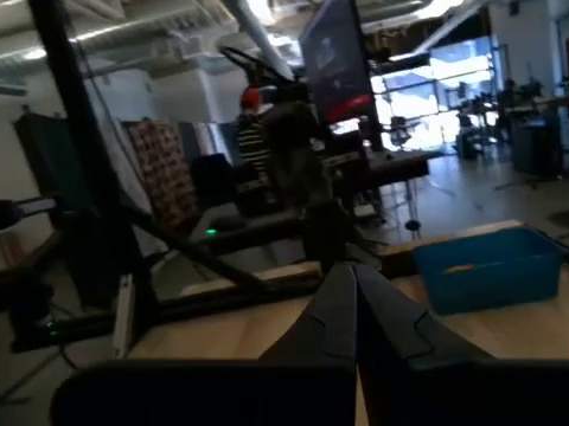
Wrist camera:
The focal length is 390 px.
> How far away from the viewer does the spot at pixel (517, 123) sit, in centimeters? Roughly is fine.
404 cm
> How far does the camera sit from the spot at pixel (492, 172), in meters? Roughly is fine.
4.55 m
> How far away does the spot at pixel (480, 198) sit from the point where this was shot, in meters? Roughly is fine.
3.72 m
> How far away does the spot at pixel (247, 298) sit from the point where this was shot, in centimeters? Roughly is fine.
72 cm
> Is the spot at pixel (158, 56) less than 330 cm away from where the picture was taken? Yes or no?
No
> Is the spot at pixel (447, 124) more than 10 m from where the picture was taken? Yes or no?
No
